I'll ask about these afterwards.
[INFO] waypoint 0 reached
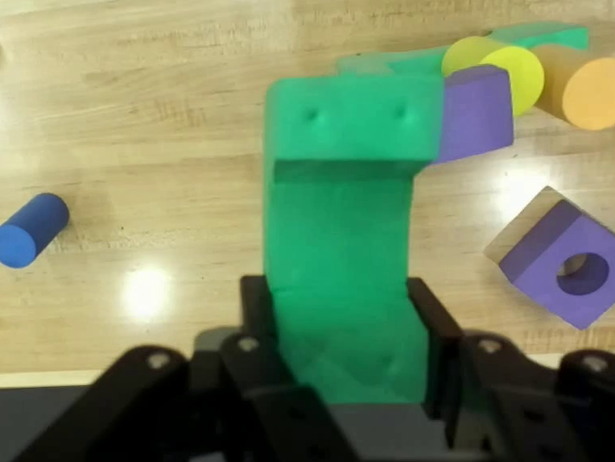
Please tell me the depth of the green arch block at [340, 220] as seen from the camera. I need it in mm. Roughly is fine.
155 mm
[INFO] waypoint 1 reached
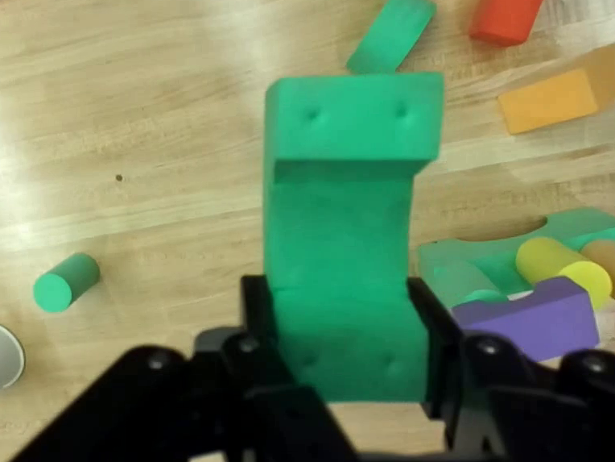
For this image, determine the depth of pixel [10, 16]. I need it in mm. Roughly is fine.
523 mm
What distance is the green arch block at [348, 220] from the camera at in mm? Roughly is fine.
154 mm
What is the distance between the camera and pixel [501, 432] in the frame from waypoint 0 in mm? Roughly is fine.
96 mm
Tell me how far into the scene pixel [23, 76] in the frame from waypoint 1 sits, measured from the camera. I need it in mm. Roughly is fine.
534 mm
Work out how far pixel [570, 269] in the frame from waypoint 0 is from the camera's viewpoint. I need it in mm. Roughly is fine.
542 mm
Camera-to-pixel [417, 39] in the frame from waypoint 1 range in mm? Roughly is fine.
532 mm
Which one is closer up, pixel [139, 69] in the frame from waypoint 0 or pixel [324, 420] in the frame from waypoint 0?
pixel [324, 420] in the frame from waypoint 0
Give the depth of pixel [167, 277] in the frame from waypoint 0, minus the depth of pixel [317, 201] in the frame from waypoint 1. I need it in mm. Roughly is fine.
389 mm
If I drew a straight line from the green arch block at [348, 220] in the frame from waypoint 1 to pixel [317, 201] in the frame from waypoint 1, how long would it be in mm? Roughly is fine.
9 mm
